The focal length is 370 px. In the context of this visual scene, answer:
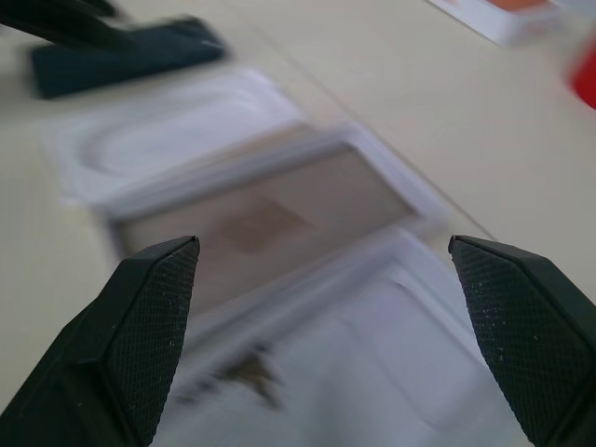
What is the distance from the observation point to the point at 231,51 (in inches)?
14.29

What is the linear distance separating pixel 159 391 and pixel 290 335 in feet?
0.382

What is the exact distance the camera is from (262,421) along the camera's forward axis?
6.20 inches

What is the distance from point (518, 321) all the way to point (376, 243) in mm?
153

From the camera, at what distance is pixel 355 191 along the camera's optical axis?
0.252 meters

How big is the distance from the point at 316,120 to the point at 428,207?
116mm

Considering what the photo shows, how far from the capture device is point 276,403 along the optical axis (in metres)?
0.163

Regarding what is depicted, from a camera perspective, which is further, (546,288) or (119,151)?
(119,151)

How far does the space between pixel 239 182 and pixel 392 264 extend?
0.368ft

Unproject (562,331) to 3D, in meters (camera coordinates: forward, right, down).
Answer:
(0.061, 0.045, 0.018)

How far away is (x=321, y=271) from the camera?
20.8 centimetres

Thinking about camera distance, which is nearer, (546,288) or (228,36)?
(546,288)

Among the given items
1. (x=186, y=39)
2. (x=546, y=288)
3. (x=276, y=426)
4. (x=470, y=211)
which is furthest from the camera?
(x=186, y=39)

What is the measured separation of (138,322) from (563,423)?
74mm

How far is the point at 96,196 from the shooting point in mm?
233

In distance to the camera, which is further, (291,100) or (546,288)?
(291,100)

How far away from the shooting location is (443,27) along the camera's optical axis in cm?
44.0

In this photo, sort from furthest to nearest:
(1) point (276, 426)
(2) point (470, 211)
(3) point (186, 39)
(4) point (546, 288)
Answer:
(3) point (186, 39), (2) point (470, 211), (1) point (276, 426), (4) point (546, 288)

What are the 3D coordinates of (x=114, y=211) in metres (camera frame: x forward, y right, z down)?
(0.226, -0.111, -0.007)

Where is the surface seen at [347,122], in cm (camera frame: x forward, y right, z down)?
(30.3, 4.5, -8.3)

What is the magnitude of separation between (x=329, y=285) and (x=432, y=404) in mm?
75

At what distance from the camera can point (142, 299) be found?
67mm

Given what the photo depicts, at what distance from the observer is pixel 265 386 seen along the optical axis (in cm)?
16.7
